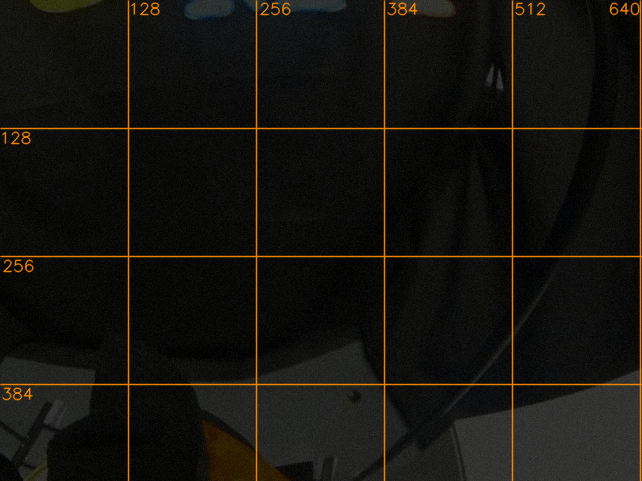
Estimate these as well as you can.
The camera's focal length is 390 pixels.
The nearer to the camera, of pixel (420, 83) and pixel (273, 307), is pixel (420, 83).
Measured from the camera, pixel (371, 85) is 30.2 inches away.
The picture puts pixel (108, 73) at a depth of 24.9 inches.
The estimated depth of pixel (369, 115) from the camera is 31.6 inches.
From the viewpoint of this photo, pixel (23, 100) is 23.7 inches away.
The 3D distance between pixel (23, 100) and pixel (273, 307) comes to 35.0 inches.
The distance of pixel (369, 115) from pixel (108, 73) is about 22.2 inches.
